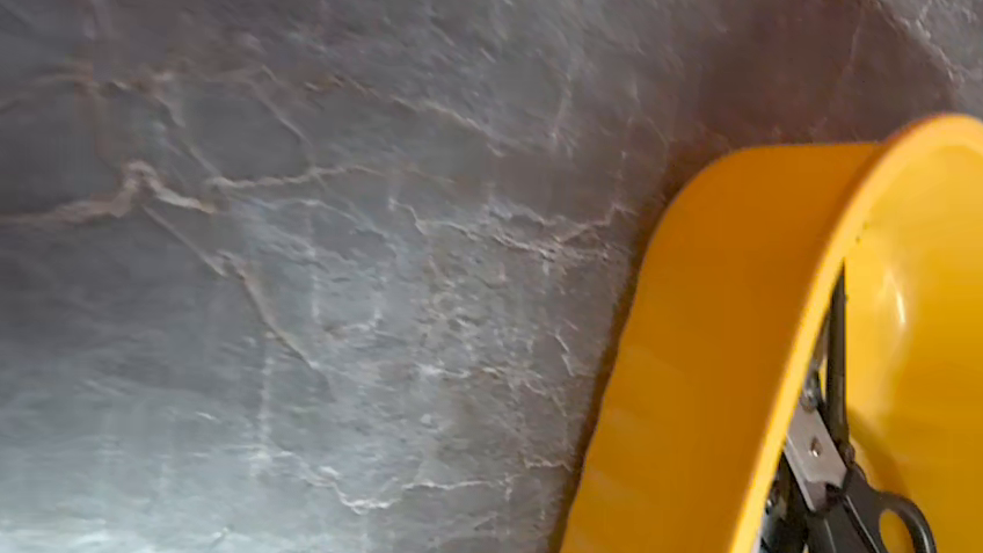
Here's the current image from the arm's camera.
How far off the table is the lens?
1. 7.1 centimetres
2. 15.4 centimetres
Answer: 2
